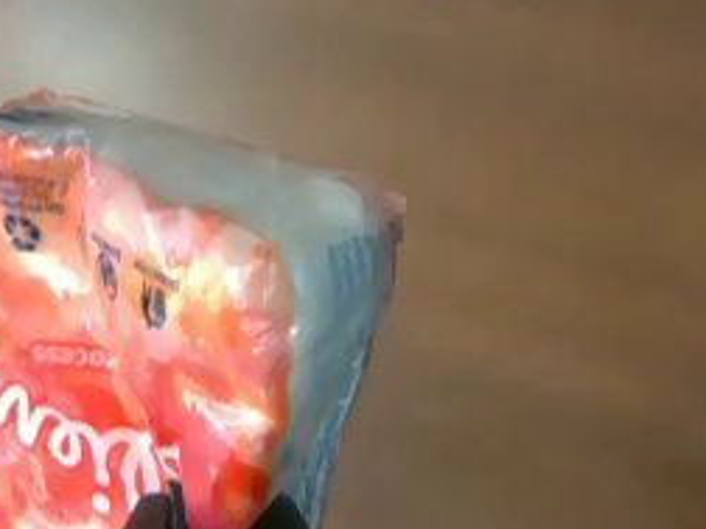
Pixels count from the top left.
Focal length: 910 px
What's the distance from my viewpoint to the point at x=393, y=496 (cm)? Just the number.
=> 38.9
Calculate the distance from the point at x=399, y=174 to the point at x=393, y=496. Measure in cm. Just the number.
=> 13.4
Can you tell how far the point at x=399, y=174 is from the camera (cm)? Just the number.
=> 39.3
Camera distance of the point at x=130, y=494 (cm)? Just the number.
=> 10.4
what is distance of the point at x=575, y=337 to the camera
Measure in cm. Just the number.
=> 37.7
